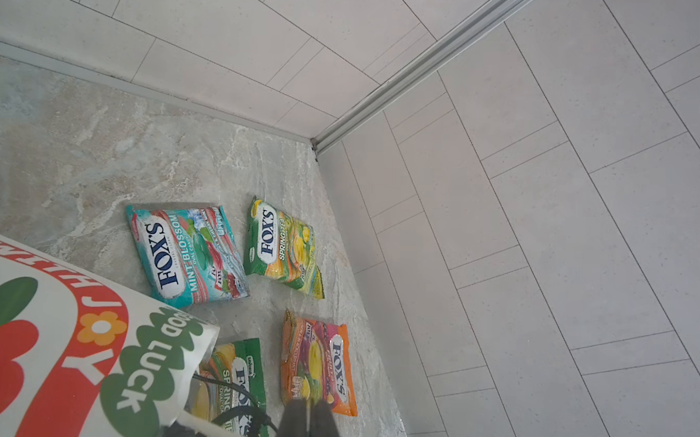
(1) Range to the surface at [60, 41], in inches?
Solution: 15.8 inches
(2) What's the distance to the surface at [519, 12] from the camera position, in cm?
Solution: 66.6 centimetres
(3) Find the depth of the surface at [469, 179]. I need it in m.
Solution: 0.706 metres
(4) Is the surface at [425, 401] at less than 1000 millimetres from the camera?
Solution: Yes
